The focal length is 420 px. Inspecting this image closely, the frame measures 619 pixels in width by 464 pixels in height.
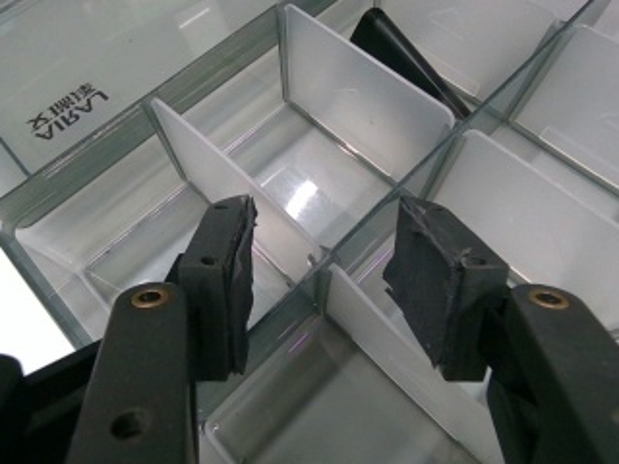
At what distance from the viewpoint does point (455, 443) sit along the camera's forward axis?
4.39 inches

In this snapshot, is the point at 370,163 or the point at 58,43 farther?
the point at 58,43

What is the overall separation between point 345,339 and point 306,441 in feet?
0.10

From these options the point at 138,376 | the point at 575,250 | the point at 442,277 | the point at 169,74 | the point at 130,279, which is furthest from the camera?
the point at 169,74

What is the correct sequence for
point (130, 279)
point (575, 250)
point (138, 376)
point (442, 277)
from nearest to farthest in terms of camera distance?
1. point (138, 376)
2. point (442, 277)
3. point (575, 250)
4. point (130, 279)

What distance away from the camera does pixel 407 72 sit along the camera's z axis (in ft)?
0.48

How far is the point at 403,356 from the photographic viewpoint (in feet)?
0.28

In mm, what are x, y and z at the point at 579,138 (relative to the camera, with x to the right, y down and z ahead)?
(87, -30, 138)

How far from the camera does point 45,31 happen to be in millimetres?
179

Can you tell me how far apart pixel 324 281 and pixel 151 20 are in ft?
0.51

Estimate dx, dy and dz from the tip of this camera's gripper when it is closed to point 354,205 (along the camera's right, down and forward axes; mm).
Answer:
(9, -11, 29)

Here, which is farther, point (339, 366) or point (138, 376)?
point (339, 366)

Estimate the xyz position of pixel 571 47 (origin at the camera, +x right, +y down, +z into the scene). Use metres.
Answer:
(0.074, -0.052, 0.120)

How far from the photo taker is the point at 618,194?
0.14 m

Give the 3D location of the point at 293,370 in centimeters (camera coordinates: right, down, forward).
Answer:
(-0.5, 3.9, 11.9)

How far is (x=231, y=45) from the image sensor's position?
0.387 feet

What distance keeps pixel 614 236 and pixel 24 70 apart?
211mm

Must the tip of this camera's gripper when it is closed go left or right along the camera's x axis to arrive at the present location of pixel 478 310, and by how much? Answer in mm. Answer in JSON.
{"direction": "right", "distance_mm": 20}

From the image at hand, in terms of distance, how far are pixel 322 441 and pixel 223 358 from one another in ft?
0.20

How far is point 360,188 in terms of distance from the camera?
0.14 metres

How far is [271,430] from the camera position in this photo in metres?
0.11

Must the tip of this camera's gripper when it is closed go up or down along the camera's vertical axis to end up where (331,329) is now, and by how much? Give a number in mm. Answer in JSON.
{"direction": "down", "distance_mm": 27}

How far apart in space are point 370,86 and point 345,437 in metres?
0.10

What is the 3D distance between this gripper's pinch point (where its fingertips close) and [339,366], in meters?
0.04

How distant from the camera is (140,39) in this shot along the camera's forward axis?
0.18 m

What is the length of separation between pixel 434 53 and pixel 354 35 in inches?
1.18

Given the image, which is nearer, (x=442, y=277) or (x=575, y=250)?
(x=442, y=277)
